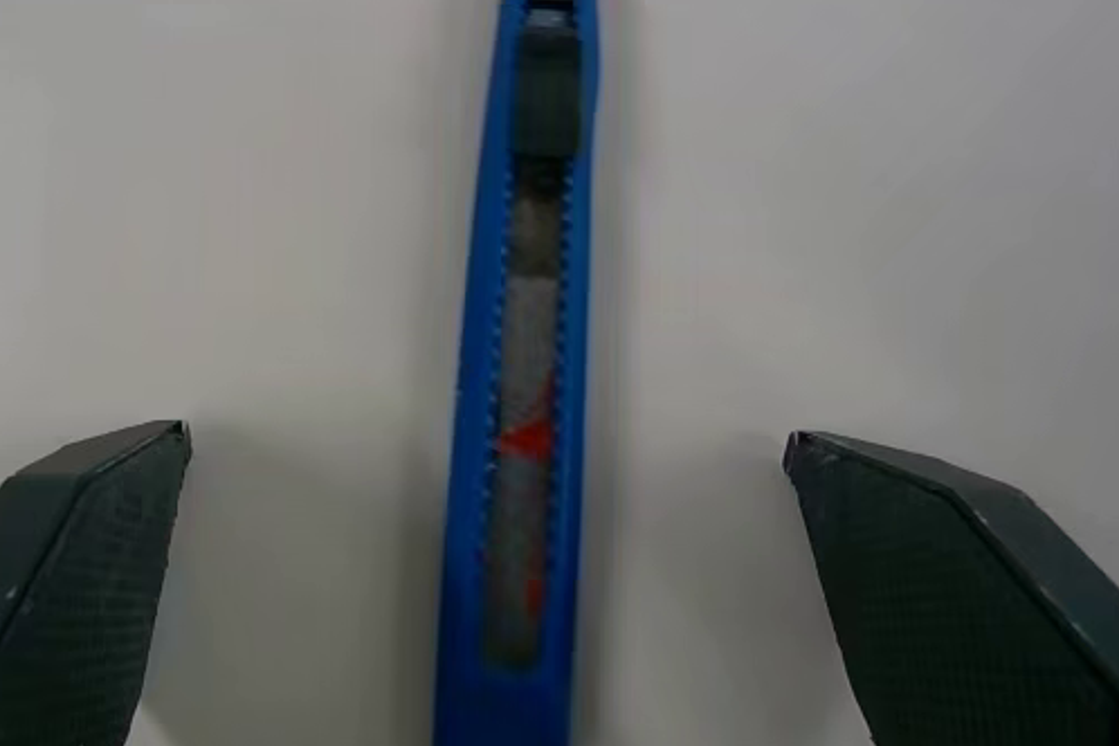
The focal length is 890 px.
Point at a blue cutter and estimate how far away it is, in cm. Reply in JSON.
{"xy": [511, 533], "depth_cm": 9.7}
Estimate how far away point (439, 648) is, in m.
0.094
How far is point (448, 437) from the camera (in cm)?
10.6
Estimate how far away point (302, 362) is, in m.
0.109
